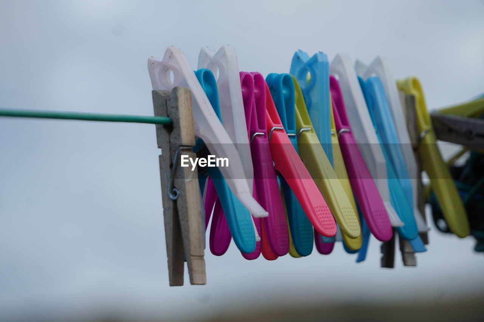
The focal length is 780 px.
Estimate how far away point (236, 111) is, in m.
0.299
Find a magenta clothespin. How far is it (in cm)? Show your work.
Position in the image: (264, 162)
Edge pixels: (248, 73), (279, 254)
Span in pixels = √((279 - 248)² + (254 - 73)²) = 184 px
True span ≈ 7.2 cm
Distance from the camera = focal length × true span / span in pixels = 780 × 7.2 / 184 = 30.5 cm
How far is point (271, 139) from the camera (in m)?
0.311
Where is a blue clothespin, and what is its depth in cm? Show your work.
Position in the image: (315, 98)
Edge pixels: (304, 51), (334, 240)
Span in pixels = √((334 - 304)² + (240 - 51)²) = 191 px
True span ≈ 8.1 cm
Distance from the camera = focal length × true span / span in pixels = 780 × 8.1 / 191 = 33.1 cm
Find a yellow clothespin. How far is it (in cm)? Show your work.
Position in the image: (323, 170)
Edge pixels: (292, 76), (353, 237)
Span in pixels = √((353 - 292)² + (237 - 76)²) = 172 px
True span ≈ 6.9 cm
Distance from the camera = focal length × true span / span in pixels = 780 × 6.9 / 172 = 31.3 cm
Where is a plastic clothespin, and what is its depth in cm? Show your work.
Position in the image: (230, 111)
Edge pixels: (222, 46), (257, 240)
Span in pixels = √((257 - 222)² + (240 - 46)²) = 197 px
True span ≈ 7.6 cm
Distance from the camera = focal length × true span / span in pixels = 780 × 7.6 / 197 = 30.1 cm
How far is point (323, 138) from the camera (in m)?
0.328
